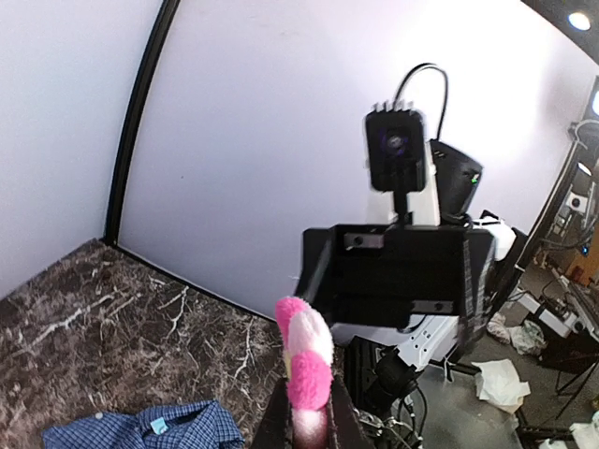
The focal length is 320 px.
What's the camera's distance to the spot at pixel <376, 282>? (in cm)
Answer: 20.7cm
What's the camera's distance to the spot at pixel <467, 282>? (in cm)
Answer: 13.6cm
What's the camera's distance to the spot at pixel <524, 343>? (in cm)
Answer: 284.9cm
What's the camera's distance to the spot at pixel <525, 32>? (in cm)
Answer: 50.8cm
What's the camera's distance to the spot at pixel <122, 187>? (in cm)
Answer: 75.7cm
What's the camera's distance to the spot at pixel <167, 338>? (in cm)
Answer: 57.8cm
